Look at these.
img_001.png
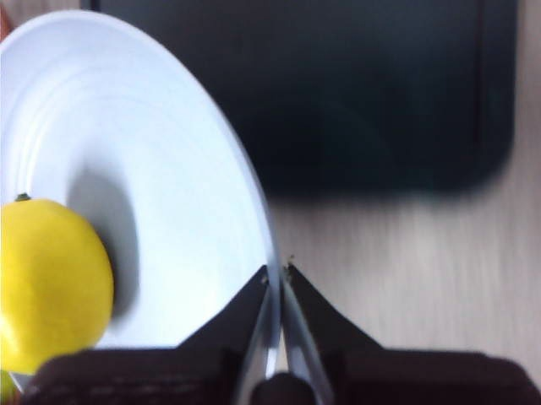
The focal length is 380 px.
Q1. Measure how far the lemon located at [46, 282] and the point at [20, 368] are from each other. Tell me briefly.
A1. About 38 millimeters.

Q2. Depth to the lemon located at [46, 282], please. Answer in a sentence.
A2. The depth is 170 millimeters.

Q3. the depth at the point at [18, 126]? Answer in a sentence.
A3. It's 191 millimeters away.

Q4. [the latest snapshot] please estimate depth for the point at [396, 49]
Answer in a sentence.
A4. That's 176 millimeters.

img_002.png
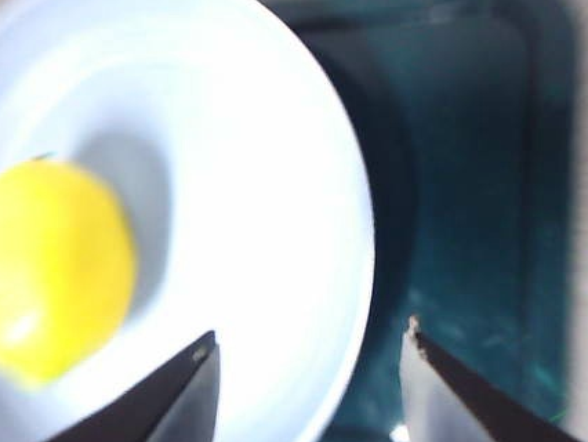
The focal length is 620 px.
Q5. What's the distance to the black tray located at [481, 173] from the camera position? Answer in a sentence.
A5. I'd say 196 millimeters.

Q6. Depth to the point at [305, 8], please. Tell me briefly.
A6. 217 millimeters from the camera.

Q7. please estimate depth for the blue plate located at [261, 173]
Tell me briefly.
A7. Maybe 216 millimeters.

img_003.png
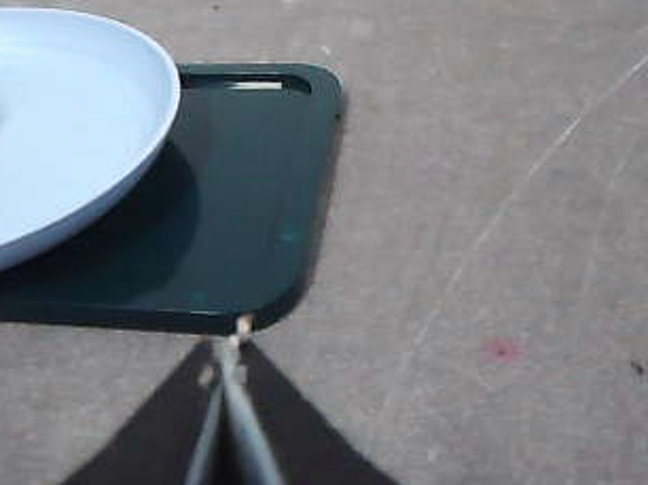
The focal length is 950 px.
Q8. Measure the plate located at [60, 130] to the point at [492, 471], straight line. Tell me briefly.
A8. About 217 millimeters apart.

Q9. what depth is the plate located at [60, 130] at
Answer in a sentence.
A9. It's 377 millimeters away.

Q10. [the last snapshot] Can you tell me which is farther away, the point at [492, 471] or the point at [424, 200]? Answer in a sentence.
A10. That's the point at [424, 200].

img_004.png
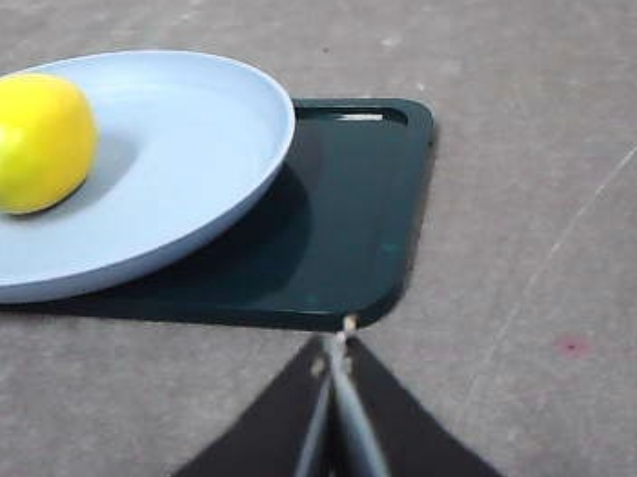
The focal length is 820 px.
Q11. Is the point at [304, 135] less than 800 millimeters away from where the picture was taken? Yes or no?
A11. yes

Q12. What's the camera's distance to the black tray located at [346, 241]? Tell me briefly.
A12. 338 millimeters, roughly.

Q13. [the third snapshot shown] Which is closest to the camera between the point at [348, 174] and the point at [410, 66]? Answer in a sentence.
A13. The point at [348, 174] is closest.

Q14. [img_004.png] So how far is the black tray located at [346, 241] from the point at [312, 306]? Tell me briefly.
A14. Best guess: 42 millimeters.

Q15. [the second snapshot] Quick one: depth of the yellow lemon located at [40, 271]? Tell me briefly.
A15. Roughly 195 millimeters.

